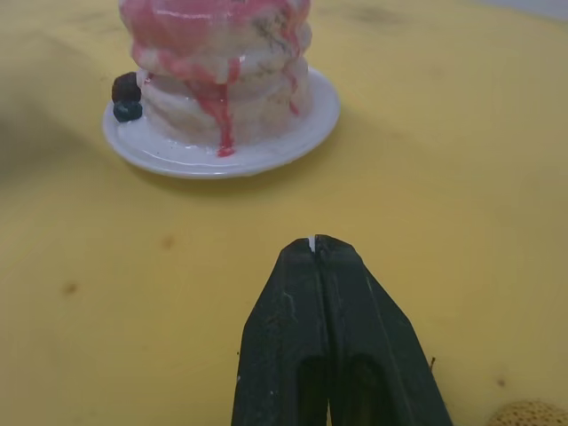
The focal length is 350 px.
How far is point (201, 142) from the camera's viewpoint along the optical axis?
0.511ft

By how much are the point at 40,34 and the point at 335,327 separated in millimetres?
378

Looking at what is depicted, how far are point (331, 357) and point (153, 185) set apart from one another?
13.3 cm

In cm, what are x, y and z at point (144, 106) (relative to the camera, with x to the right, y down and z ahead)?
(-6.7, -5.0, 17.1)

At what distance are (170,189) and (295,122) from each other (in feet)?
0.219

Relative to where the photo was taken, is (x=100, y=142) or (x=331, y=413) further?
(x=100, y=142)

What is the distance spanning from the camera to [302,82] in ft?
0.532

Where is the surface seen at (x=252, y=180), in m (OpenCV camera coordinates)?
(-0.014, -0.014, 0.169)

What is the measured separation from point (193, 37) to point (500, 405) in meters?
0.157

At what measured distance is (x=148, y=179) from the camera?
0.170 metres

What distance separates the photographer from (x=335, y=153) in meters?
0.184

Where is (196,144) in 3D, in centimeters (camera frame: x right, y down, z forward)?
(-3.8, -2.9, 15.7)

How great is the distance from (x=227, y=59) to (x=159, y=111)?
0.043 m

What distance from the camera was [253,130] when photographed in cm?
15.4

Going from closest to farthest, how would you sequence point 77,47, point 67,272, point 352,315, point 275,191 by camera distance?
point 352,315
point 67,272
point 275,191
point 77,47

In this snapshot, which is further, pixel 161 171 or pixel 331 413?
pixel 161 171

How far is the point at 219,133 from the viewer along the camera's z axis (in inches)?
6.00

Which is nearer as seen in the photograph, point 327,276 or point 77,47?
point 327,276

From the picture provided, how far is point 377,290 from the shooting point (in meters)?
0.071

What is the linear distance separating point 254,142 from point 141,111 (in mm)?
62

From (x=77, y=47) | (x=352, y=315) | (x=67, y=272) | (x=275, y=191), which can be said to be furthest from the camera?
(x=77, y=47)

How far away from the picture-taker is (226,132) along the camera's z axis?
0.152m

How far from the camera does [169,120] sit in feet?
0.513
